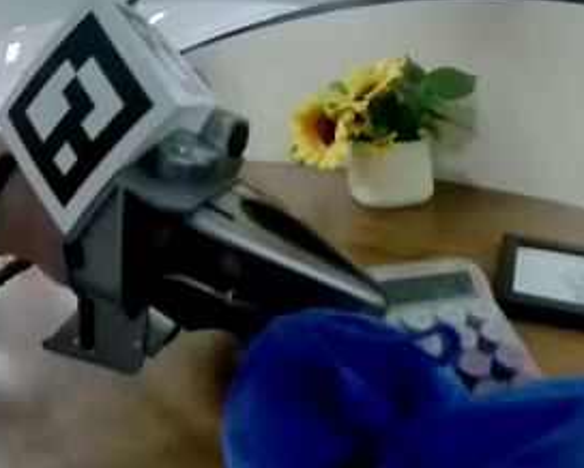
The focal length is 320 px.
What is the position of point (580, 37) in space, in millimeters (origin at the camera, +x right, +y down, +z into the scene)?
(304, -260, 263)

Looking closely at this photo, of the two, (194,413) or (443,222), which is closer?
(194,413)

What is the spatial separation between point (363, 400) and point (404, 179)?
0.327 meters

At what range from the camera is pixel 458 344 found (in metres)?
0.141

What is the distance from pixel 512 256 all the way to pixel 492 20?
32.5cm

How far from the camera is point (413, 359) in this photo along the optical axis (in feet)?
0.309

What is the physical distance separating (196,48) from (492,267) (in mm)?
821

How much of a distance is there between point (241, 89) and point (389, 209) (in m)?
0.484

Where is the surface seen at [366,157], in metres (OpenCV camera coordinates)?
(0.083, -0.092, 0.383)

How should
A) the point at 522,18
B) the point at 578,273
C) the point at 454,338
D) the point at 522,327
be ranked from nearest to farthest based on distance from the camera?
the point at 454,338 → the point at 522,327 → the point at 578,273 → the point at 522,18

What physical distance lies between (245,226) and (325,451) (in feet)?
0.318

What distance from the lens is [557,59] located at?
0.955 feet

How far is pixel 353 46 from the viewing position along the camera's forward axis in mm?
497

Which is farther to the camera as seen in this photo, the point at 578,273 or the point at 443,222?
the point at 443,222

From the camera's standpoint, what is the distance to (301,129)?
1.306 ft

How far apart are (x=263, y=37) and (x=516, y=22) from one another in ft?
1.495

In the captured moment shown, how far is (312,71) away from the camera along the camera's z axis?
0.570 metres

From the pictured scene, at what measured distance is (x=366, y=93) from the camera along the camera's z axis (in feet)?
1.190

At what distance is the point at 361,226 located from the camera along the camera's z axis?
0.360 m

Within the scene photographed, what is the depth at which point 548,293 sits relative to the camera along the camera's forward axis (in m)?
0.183

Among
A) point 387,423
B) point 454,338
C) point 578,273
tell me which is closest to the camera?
point 387,423

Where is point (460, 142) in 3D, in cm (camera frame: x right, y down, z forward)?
(22.8, -14.1, 42.1)
